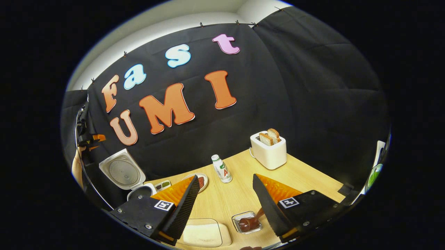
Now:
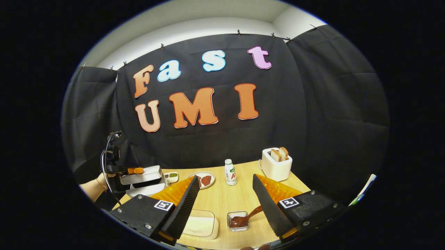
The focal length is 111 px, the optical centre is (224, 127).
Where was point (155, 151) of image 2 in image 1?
[141, 164]
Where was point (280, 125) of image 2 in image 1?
[261, 108]
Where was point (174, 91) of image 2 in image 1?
[143, 96]
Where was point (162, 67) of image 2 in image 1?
[127, 74]
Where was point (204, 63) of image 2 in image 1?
[168, 60]
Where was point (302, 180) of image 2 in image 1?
[304, 159]
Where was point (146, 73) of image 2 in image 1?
[113, 84]
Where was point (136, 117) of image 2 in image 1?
[113, 132]
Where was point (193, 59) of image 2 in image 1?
[156, 59]
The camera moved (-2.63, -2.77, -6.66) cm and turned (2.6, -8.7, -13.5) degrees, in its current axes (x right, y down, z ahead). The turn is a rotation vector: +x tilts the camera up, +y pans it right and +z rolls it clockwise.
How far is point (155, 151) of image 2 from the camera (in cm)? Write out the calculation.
Match in image 1: (141, 164)
Lens distortion: too large to triangulate
Estimated depth ≈ 89.9 cm
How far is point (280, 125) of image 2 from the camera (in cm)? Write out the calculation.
Match in image 1: (261, 108)
Lens distortion: too large to triangulate
Estimated depth ≈ 83.8 cm
